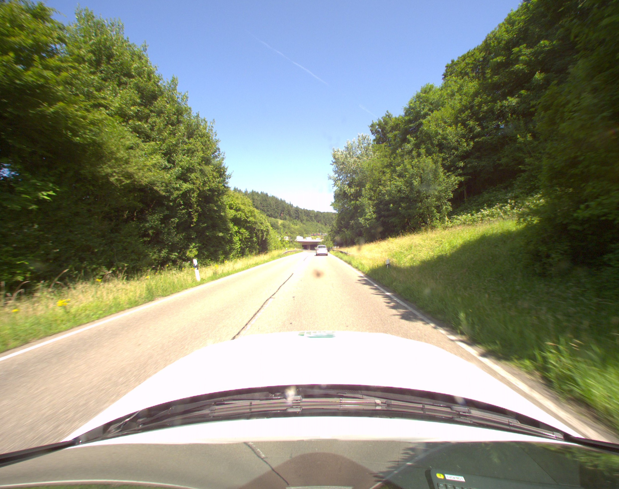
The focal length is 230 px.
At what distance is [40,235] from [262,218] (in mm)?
20426

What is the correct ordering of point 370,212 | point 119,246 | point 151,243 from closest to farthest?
point 119,246
point 151,243
point 370,212

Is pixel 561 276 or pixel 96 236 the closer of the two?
pixel 561 276

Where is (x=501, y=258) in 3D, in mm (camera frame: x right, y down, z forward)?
(5917, 493, 7307)

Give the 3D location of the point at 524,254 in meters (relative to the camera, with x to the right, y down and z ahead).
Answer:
(6.13, 0.34, 6.73)

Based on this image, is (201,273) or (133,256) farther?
(201,273)

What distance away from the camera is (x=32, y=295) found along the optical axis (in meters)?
5.96

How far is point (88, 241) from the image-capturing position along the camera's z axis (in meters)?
7.54

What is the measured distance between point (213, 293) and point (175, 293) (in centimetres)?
130

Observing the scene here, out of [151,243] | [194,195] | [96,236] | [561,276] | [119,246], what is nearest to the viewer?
[561,276]

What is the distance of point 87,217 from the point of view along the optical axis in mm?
7520

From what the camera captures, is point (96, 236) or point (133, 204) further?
point (133, 204)

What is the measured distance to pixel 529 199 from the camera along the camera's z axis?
6.96 metres

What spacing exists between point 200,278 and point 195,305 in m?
4.24

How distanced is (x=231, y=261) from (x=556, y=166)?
61.2 ft

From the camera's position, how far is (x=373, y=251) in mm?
23370

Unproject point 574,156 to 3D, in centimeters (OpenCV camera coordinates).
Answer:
(604, -199, 536)

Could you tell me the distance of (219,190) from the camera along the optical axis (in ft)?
46.0

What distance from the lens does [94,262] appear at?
782cm

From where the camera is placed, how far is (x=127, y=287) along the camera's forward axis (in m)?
7.22

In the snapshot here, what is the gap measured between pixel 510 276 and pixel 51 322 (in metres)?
10.9

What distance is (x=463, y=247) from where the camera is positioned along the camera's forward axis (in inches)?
420

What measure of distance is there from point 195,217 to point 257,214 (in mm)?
11571
